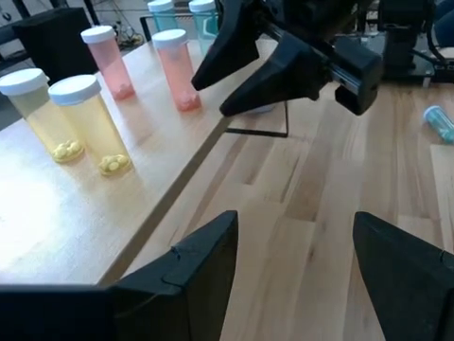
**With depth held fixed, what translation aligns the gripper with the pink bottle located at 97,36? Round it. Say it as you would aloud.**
Sixteen centimetres left, then eight centimetres up.

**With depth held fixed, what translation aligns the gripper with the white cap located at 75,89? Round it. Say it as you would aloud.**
Twelve centimetres left, then four centimetres up.

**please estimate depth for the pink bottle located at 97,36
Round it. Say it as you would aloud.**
Twenty-six centimetres.

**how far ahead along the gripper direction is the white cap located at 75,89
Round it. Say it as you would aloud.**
Eight centimetres.

